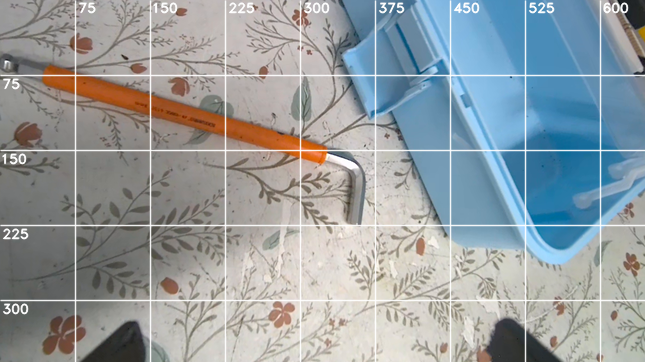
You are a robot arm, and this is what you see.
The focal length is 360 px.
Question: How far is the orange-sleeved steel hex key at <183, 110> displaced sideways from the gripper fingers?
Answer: Left by 7.3 cm.

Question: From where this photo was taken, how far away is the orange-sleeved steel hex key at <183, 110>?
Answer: 20.2 cm.

